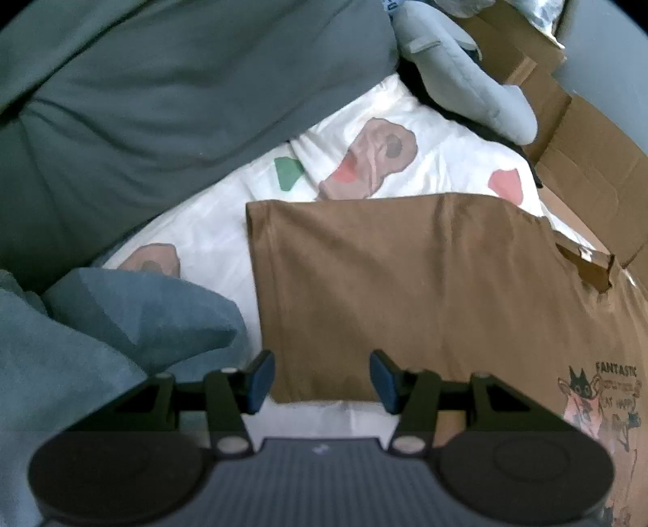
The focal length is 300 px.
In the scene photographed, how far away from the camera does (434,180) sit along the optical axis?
308mm

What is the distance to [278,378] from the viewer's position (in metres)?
0.199

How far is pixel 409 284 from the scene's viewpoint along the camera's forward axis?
0.804 ft

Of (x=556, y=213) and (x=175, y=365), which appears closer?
(x=175, y=365)

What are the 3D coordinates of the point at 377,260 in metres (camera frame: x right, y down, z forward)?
(0.048, -0.018, 0.254)

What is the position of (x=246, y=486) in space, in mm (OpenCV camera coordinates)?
(-14, 38, 45)

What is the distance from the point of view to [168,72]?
0.620ft

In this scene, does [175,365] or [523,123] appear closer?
[175,365]

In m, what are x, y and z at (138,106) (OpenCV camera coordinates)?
(-0.157, -0.150, 0.189)

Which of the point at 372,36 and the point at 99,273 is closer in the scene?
the point at 99,273

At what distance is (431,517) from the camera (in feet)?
0.117

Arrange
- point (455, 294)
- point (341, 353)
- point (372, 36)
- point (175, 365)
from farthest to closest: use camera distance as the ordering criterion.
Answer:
point (372, 36) → point (455, 294) → point (341, 353) → point (175, 365)

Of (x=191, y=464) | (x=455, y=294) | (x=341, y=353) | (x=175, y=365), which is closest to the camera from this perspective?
(x=191, y=464)

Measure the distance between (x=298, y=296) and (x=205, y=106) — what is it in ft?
0.658

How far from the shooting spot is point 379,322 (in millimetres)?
226

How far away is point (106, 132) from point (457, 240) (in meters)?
0.338

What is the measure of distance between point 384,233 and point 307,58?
0.697 ft

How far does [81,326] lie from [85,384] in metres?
0.074

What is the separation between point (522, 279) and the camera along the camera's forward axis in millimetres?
270

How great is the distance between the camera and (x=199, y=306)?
0.641 ft

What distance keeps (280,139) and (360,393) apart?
0.291 m

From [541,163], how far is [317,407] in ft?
2.063

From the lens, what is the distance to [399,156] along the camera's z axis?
1.053 ft
